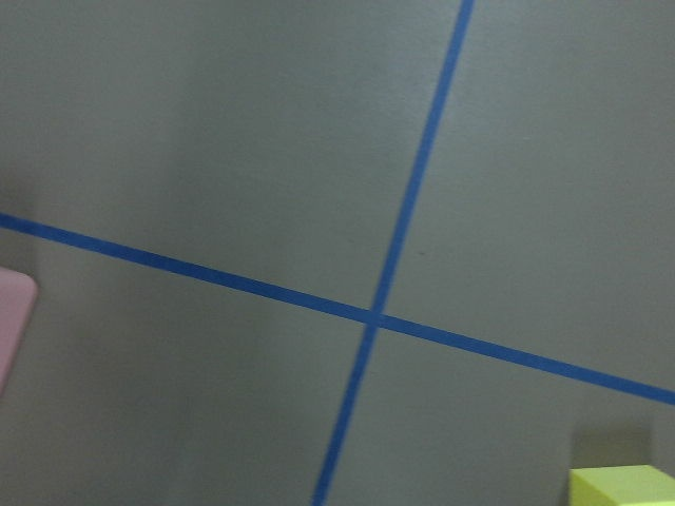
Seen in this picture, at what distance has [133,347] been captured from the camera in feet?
1.14

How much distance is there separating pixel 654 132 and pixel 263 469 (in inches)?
15.43

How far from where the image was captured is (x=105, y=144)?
0.35m

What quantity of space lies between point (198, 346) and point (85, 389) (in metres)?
0.08

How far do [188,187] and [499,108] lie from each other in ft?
0.79

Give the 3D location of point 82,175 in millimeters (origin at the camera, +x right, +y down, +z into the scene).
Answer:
(-185, -55, 353)

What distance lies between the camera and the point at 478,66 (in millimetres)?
374

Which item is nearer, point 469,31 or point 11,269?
point 11,269

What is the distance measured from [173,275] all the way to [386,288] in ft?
0.51

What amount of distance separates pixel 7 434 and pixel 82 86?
0.834ft

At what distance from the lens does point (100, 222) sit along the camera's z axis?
351 millimetres

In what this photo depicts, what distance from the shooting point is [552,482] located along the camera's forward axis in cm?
36.1

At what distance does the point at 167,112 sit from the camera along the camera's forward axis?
359mm

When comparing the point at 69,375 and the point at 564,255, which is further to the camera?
the point at 564,255

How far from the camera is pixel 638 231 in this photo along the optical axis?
0.37 metres

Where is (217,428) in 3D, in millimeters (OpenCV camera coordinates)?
(-86, 127, 348)

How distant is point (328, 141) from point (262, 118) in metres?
0.05

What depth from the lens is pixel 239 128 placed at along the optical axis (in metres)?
0.36

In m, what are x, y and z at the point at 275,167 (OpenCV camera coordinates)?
(-0.046, -0.062, 0.361)

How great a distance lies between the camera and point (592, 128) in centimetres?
37.5
